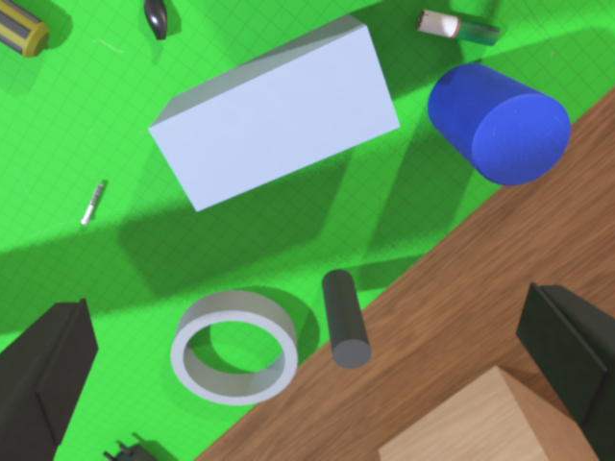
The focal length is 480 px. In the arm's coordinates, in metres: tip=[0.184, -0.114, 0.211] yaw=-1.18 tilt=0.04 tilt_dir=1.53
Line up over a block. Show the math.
Block: pixel (276, 113)
Going straight down, the gripper lands at: (290, 140)
Error right in the image ~ -0.008 m
Error up in the image ~ 0.013 m
Image right, in the arm's axes = (cos(yaw), sin(yaw)) = (cos(-1.18), sin(-1.18)) = (0.381, -0.925)
Image up, in the arm's axes = (-sin(yaw), cos(yaw)) = (0.925, 0.381)
Move = error right * image right + error up * image up = -0.008 * (0.381, -0.925) + 0.013 * (0.925, 0.381) = (0.009, 0.012) m
Goal = tip + move = (0.184, -0.114) + (0.009, 0.012) = (0.193, -0.102) m
Distance to move = sqrt(0.009**2 + 0.012**2) = 0.015 m
Lined up to begin with (within 0.02 m)? 0.015 < 0.02, so yes
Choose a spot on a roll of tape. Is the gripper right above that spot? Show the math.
Roll of tape: pixel (232, 383)
Going straight down, the gripper lands at: (290, 140)
Error right in the image ~ -0.046 m
Error up in the image ~ -0.219 m
Image right, in the arm's axes = (cos(yaw), sin(yaw)) = (cos(-1.18), sin(-1.18)) = (0.381, -0.925)
Image up, in the arm's axes = (-sin(yaw), cos(yaw)) = (0.925, 0.381)
Move = error right * image right + error up * image up = -0.046 * (0.381, -0.925) + (-0.219) * (0.925, 0.381) = (-0.220, -0.041) m
Goal = tip + move = (0.184, -0.114) + (-0.220, -0.041) = (-0.036, -0.155) m
Distance to move = sqrt((-0.220)**2 + (-0.041)**2) = 0.224 m
Lined up (within 0.02 m)? 0.224 >= 0.02, so no
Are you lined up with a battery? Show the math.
Battery: pixel (457, 28)
Going straight down, the gripper lands at: (290, 140)
Error right in the image ~ 0.091 m
Error up in the image ~ 0.043 m
Image right, in the arm's axes = (cos(yaw), sin(yaw)) = (cos(-1.18), sin(-1.18)) = (0.381, -0.925)
Image up, in the arm's axes = (-sin(yaw), cos(yaw)) = (0.925, 0.381)
Move = error right * image right + error up * image up = 0.091 * (0.381, -0.925) + 0.043 * (0.925, 0.381) = (0.074, -0.068) m
Goal = tip + move = (0.184, -0.114) + (0.074, -0.068) = (0.258, -0.182) m
Distance to move = sqrt(0.074**2 + (-0.068)**2) = 0.100 m
Lined up (within 0.02 m)? 0.100 >= 0.02, so no
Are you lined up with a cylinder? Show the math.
Cylinder: pixel (499, 123)
Going straight down, the gripper lands at: (290, 140)
Error right in the image ~ 0.093 m
Error up in the image ~ 0.010 m
Image right, in the arm's axes = (cos(yaw), sin(yaw)) = (cos(-1.18), sin(-1.18)) = (0.381, -0.925)
Image up, in the arm's axes = (-sin(yaw), cos(yaw)) = (0.925, 0.381)
Move = error right * image right + error up * image up = 0.093 * (0.381, -0.925) + 0.010 * (0.925, 0.381) = (0.045, -0.082) m
Goal = tip + move = (0.184, -0.114) + (0.045, -0.082) = (0.229, -0.196) m
Distance to move = sqrt(0.045**2 + (-0.082)**2) = 0.094 m
Lined up (within 0.02 m)? 0.094 >= 0.02, so no
